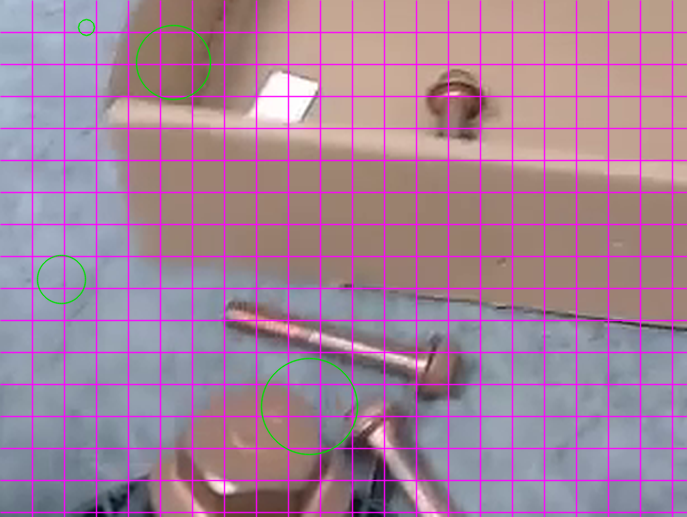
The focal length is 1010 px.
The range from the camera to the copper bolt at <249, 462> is 11 cm.
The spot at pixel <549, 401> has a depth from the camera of 30 cm.
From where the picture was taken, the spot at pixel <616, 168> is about 27 cm away.
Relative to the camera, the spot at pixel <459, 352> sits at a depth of 31 cm.
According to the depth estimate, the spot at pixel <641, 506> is 28 cm from the camera.
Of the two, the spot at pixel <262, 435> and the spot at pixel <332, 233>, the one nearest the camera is the spot at pixel <262, 435>.
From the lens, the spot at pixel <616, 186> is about 27 cm away.
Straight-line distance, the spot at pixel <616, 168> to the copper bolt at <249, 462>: 18 cm.
